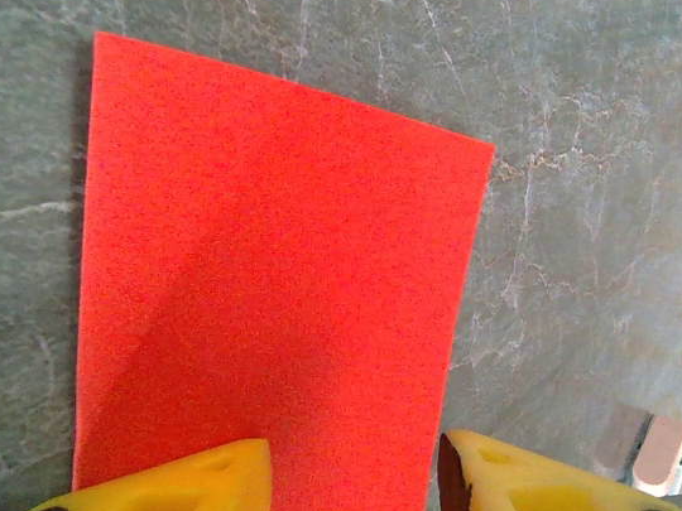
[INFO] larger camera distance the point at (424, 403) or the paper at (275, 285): point at (424, 403)
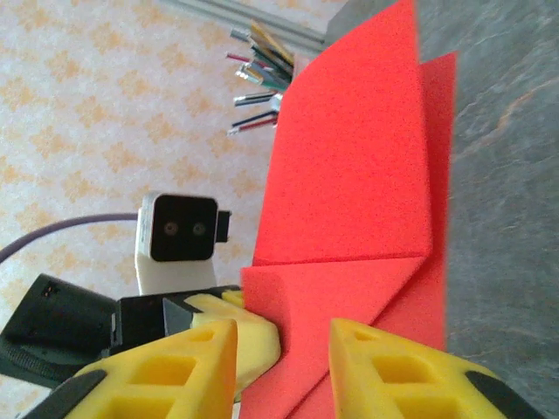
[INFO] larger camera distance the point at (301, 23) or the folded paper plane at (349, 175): point at (301, 23)
